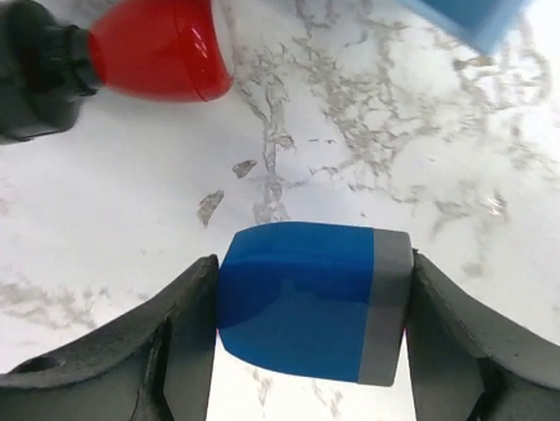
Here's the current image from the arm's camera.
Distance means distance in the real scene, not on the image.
The distance of pixel (391,153) from pixel (455,143) is about 0.9 inches.
From the lens, pixel (517,320) is about 8.1 inches away.
The vector from pixel (516,319) to pixel (267,105) has a length of 5.3 inches.
